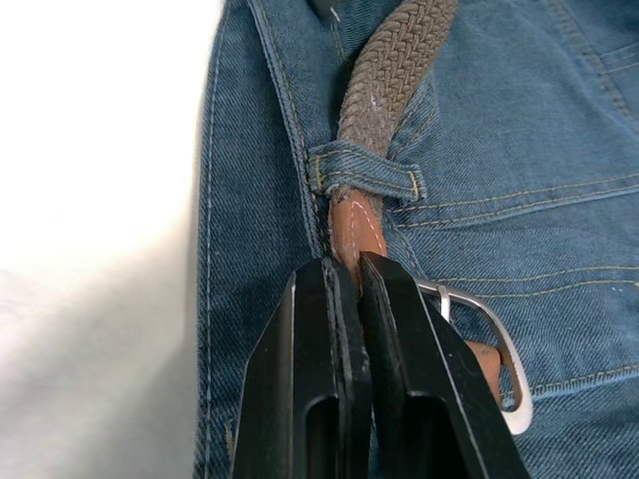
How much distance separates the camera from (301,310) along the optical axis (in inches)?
2.71

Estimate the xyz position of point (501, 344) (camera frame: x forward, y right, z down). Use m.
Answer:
(0.106, 0.050, 0.030)

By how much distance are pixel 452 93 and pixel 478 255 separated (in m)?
0.075

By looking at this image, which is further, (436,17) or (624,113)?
(624,113)

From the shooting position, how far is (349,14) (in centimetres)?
15.0

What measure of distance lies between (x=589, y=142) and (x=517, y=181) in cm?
7.5

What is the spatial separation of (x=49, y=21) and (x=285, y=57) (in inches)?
3.07

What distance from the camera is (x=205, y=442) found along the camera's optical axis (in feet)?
0.296

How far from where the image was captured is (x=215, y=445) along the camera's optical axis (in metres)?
0.090

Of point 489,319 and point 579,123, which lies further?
point 579,123

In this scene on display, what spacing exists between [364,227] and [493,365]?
0.049m

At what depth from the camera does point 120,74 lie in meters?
0.125

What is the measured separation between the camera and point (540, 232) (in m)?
0.144

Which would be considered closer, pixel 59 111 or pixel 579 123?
pixel 59 111

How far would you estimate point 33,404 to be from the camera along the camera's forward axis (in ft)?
0.283

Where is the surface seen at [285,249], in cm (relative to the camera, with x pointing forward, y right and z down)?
(10.9, -1.0, 0.4)

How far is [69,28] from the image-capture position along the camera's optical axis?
128mm
